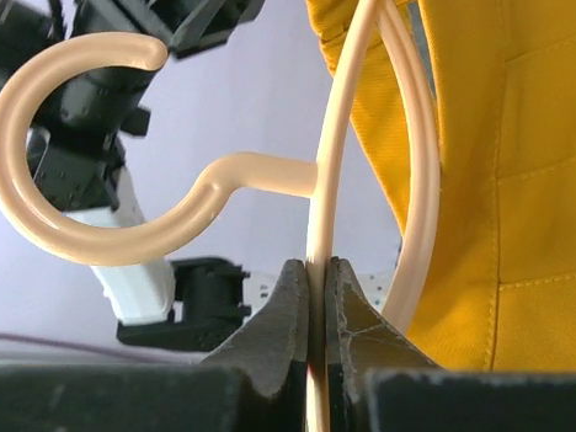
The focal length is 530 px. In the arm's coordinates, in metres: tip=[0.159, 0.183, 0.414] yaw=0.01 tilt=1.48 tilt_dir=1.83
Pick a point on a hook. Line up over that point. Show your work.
Hook: pixel (6, 148)
Going straight down, the gripper lands at: (533, 291)
Gap right in the image ≈ -0.006 m
Gap up in the image ≈ 0.026 m
Image right, in the arm's axes = (cos(yaw), sin(yaw)) = (cos(0.01), sin(0.01)) = (1.000, 0.010)
Image up, in the arm's axes = (-sin(yaw), cos(yaw)) = (-0.010, 1.000)
Move = gap right × image right + gap up × image up = -0.006 × (1.000, 0.010) + 0.026 × (-0.010, 1.000) = (-0.006, 0.026) m
Goal = tip + move = (0.159, 0.183) + (-0.006, 0.026) = (0.153, 0.209) m
Length of the move = √((-0.006)² + 0.026²) = 0.027 m
Lined up before moving (within 0.02 m)? 0.027 ≥ 0.02, so no
